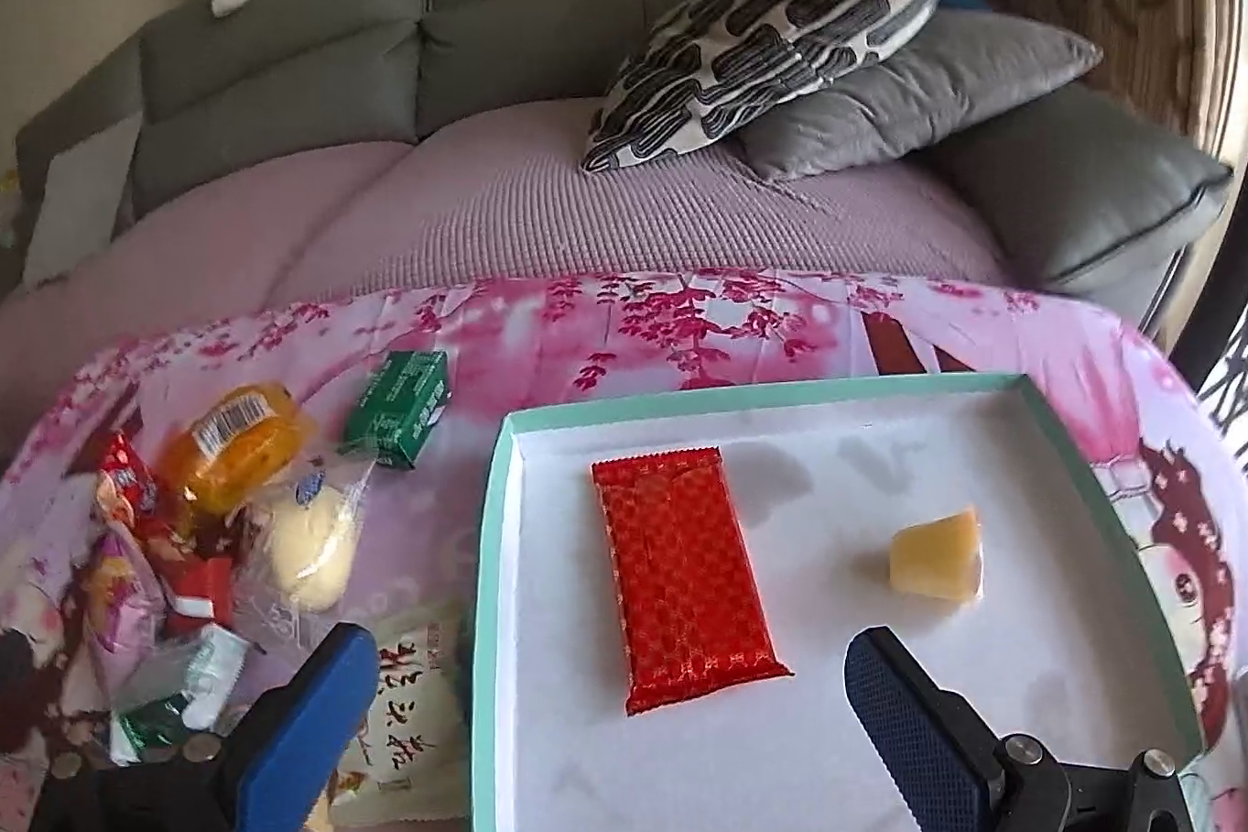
Question: how wide the red wrapper is? Use centimeters.
Answer: approximately 5.5 cm

Question: Okay, the yellow jelly cup versus the tray: which one's closer to the camera?
Answer: the yellow jelly cup

Question: Not the pixel distance, the real one: how far is the white packet located at (406, 720) from the red wrapper located at (685, 574)? Use centimeters.
Answer: approximately 12.3 cm

Question: Which is closer: the red wrapper, the white packet?
Answer: the white packet

